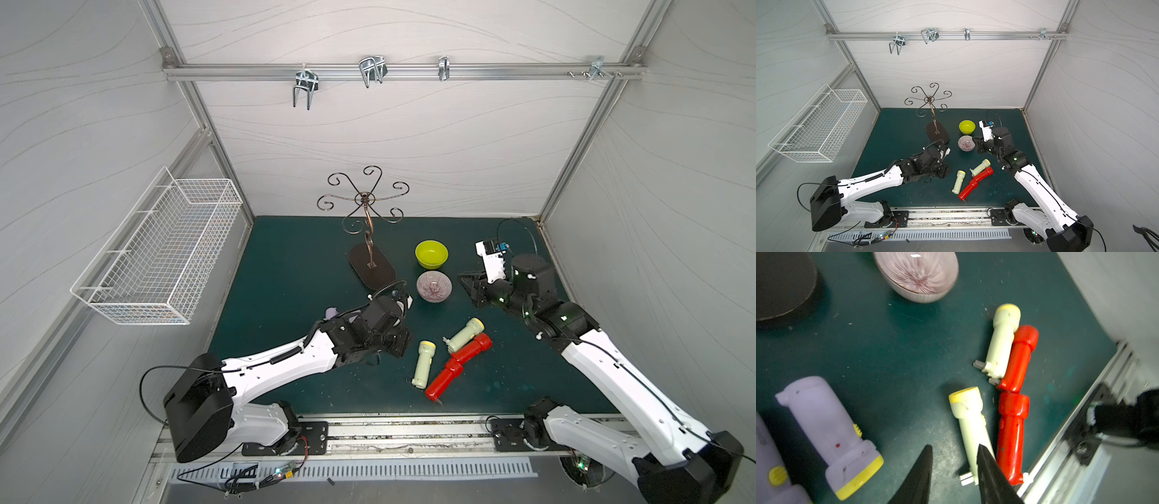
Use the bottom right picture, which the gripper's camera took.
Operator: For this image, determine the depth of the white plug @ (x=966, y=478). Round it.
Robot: I'd say 20 cm.
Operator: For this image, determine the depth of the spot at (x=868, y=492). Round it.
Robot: I'd say 17 cm.
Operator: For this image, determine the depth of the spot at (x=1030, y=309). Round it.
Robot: I'd say 32 cm.
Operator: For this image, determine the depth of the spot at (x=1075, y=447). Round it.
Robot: I'd say 28 cm.
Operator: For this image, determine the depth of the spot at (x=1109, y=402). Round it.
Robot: I'd say 34 cm.
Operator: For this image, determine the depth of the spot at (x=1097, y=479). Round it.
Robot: I'd say 29 cm.
